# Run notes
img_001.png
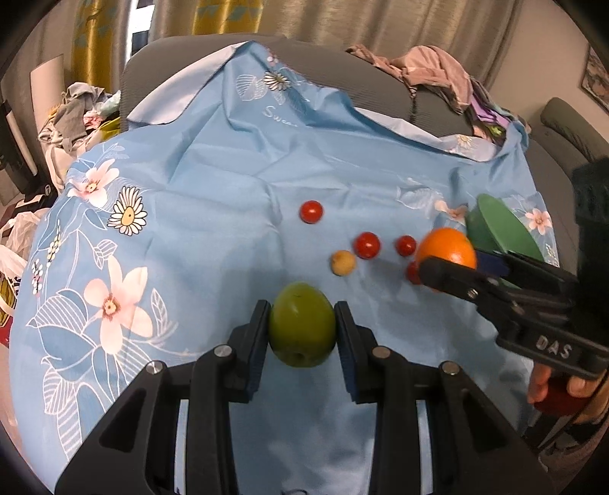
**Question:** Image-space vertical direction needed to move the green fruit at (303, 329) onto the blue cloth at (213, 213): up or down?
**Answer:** Up.

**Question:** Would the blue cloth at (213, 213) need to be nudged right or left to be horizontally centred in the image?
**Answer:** Right.

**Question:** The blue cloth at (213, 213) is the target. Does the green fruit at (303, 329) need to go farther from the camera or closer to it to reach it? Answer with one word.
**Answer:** Farther.

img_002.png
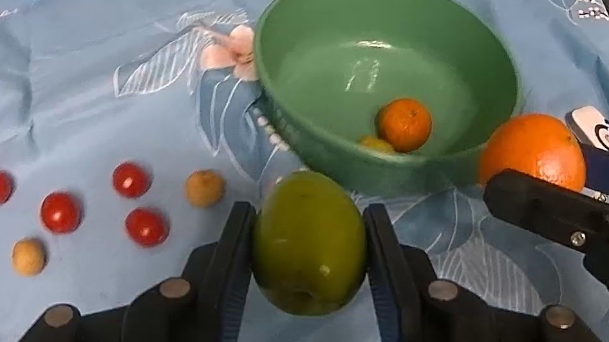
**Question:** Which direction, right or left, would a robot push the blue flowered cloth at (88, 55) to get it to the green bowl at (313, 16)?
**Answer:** Right.

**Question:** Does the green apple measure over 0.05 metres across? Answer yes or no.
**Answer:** No.

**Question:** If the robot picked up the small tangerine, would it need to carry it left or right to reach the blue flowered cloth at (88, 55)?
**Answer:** Left.

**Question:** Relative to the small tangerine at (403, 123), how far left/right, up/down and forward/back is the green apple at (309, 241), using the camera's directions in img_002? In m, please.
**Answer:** Left 0.068 metres, down 0.026 metres and back 0.198 metres.

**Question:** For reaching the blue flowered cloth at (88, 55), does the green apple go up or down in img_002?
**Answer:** Up.

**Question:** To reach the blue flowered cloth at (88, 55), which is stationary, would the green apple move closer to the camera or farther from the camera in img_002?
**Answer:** Farther.

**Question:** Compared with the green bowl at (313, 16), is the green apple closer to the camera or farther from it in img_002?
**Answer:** Closer.

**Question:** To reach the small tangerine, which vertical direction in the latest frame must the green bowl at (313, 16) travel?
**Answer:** Down.

